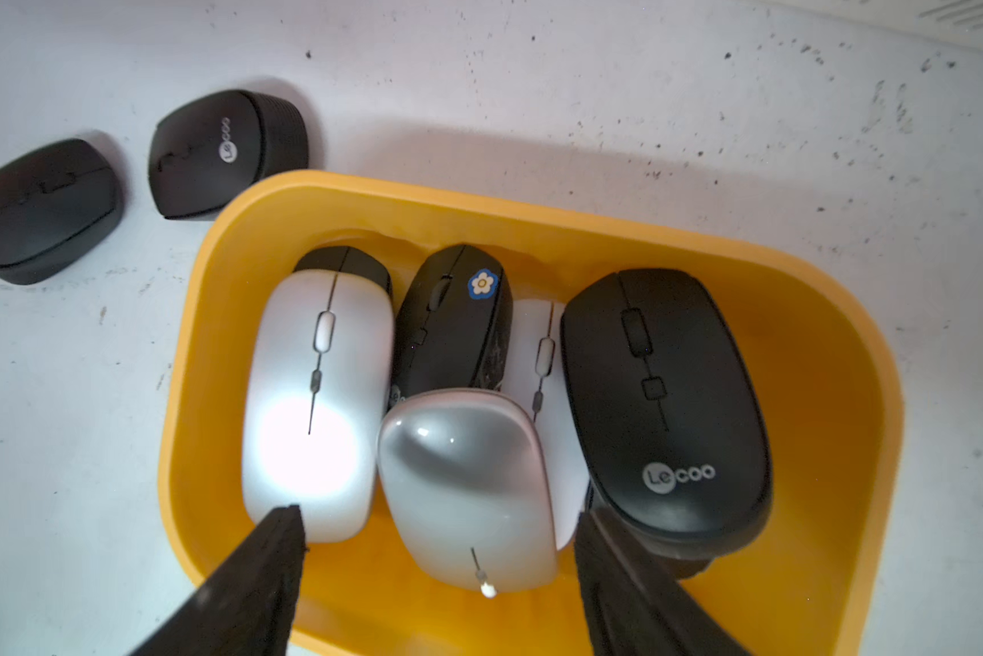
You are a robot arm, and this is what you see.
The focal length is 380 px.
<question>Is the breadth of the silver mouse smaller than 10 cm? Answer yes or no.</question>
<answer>yes</answer>
